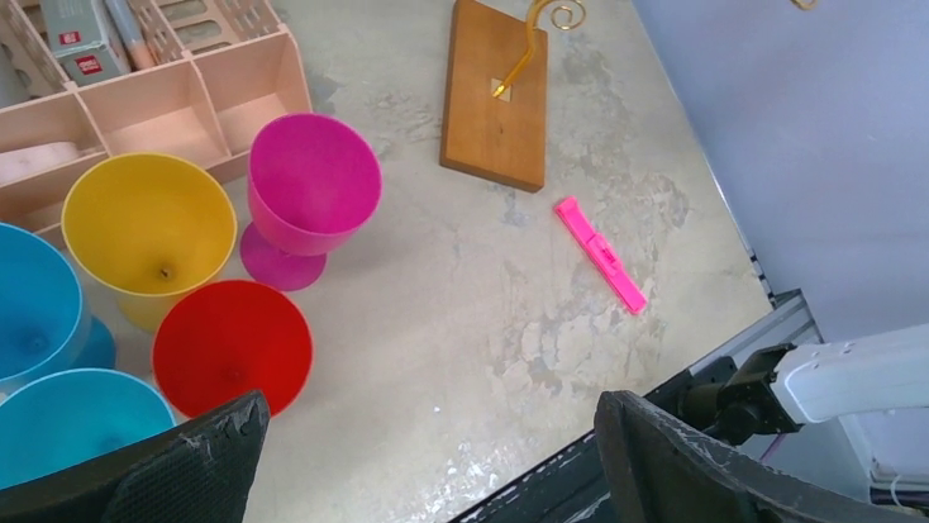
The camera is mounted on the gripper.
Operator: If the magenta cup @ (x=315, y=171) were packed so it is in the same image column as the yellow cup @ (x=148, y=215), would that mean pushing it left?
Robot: Yes
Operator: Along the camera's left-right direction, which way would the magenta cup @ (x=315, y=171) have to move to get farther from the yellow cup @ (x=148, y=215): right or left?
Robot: Right
